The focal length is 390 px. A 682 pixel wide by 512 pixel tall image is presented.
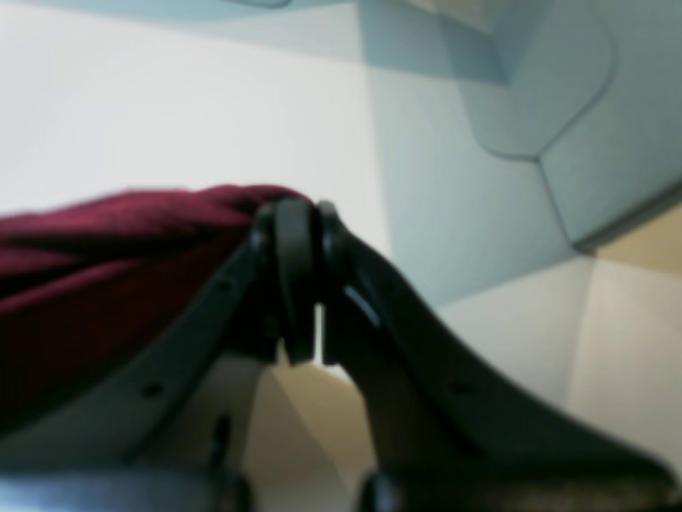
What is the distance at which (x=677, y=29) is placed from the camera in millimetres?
267

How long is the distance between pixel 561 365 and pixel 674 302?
14.4cm

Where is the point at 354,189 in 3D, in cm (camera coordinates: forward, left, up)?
(32.9, -1.1, 5.6)

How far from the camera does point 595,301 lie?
333 millimetres

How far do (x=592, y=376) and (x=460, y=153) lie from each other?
0.213 meters

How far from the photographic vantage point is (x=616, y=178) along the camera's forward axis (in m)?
0.308

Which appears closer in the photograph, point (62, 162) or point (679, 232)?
point (62, 162)

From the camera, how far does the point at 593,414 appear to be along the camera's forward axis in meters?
0.282

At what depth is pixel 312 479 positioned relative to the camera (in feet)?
0.723

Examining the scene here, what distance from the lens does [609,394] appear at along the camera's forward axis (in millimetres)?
294

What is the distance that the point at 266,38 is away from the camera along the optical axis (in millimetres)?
394

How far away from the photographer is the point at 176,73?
1.125ft

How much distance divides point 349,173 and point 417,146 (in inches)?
3.11

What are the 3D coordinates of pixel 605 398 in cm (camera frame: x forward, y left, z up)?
(29.1, -18.8, -10.2)

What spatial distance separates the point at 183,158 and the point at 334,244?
0.251m

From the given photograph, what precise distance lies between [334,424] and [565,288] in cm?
22.2

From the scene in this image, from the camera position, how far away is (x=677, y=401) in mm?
305

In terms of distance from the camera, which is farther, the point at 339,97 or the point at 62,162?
the point at 339,97

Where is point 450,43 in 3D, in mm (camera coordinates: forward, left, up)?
(460, -125, 245)

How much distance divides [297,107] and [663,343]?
0.365 m
